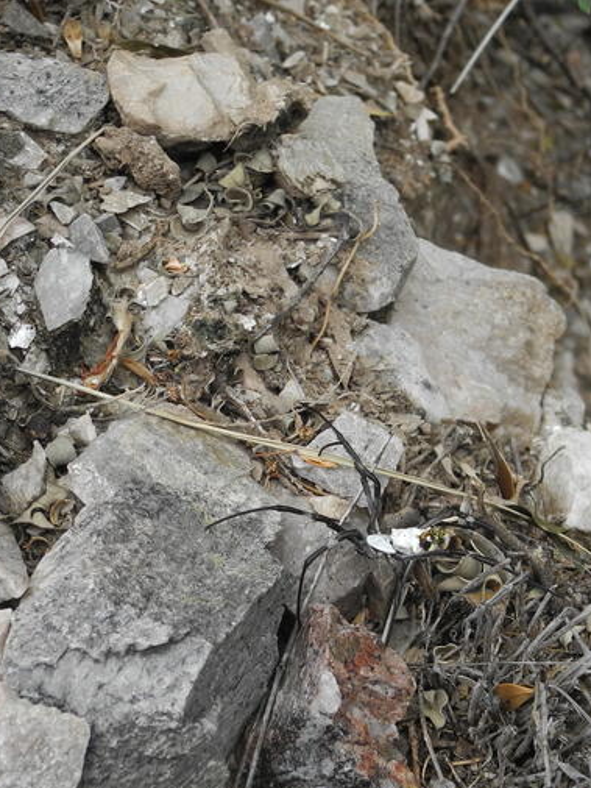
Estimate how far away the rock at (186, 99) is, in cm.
74.0
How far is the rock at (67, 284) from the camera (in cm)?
66.5
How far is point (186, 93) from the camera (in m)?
0.722
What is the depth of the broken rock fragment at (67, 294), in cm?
66.5
